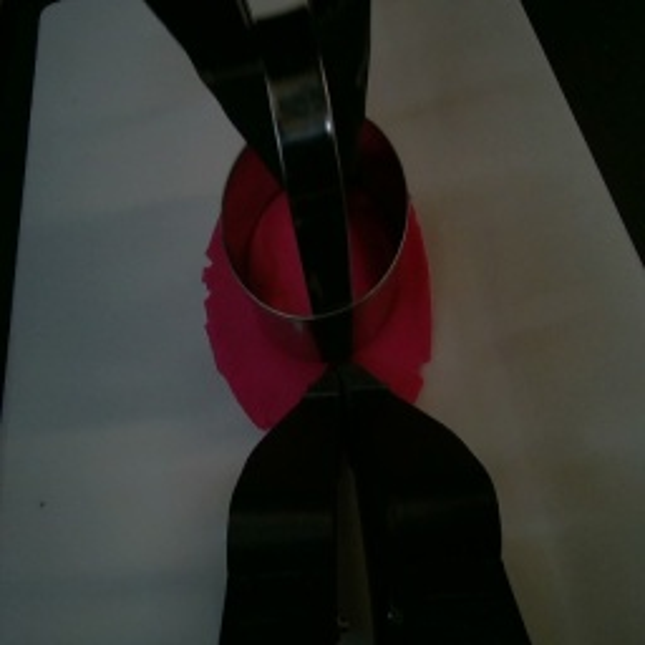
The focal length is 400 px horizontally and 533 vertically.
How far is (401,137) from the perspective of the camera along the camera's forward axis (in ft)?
0.584

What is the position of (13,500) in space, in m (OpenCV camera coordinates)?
(-0.122, 0.052, 0.154)

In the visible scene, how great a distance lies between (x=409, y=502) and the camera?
0.072 metres

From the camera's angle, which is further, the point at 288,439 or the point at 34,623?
the point at 34,623

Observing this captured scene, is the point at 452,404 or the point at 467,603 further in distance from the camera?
the point at 452,404

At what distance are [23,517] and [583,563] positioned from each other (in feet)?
0.668

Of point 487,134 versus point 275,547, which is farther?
point 487,134

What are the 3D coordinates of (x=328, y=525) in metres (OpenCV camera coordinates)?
(0.001, 0.027, 0.071)

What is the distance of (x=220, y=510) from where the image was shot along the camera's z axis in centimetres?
14.3

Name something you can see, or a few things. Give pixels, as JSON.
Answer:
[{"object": "dough", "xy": [233, 328]}, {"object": "round metal cutter", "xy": [313, 243]}]

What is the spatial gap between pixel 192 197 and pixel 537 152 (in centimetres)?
15.4

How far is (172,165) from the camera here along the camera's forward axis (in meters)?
0.187

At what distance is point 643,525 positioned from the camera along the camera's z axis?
0.128m

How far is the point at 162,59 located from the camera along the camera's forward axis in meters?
0.206

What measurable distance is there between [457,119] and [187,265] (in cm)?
13.0

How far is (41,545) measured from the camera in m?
0.149

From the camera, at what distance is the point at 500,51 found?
18.4cm

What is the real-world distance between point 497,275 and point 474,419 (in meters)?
0.045
